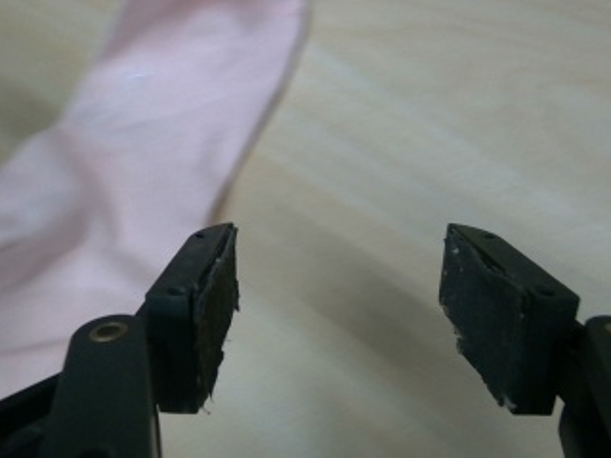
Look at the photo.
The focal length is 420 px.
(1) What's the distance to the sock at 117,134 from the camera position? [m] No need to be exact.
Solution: 0.17
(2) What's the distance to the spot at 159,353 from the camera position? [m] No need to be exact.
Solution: 0.07
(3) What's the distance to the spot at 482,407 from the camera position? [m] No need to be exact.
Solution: 0.13
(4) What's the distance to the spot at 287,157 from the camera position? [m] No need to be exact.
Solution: 0.16
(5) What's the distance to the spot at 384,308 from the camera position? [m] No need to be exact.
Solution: 0.14
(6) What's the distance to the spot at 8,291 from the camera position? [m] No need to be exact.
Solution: 0.17
